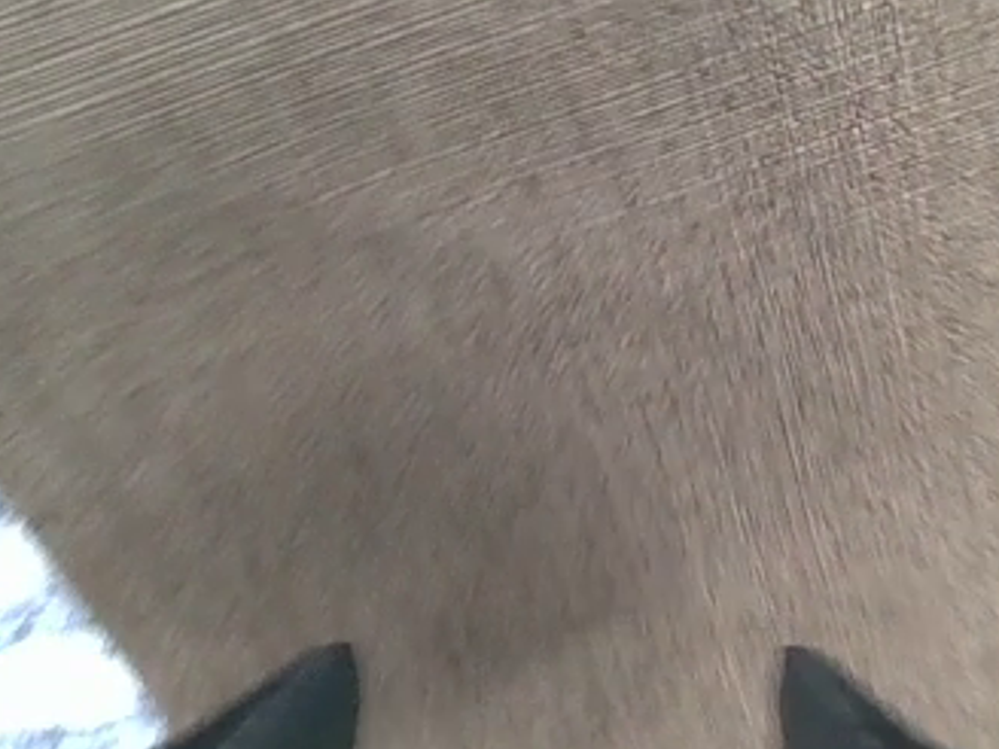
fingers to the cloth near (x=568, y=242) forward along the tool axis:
4.1 centimetres
